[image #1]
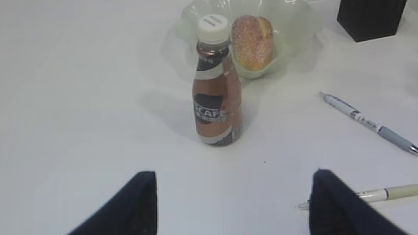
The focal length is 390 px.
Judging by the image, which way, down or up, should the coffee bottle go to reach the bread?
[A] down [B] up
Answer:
B
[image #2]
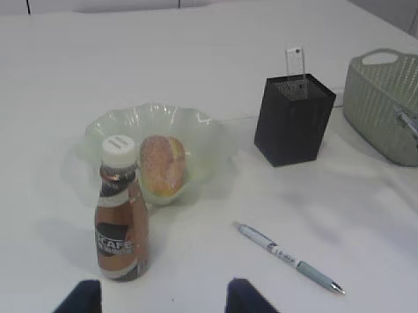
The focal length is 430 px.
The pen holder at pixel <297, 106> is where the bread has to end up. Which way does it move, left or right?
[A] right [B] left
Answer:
A
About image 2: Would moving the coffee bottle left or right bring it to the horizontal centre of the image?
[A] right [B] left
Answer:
A
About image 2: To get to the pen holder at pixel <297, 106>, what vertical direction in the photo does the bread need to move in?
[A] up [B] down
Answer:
A
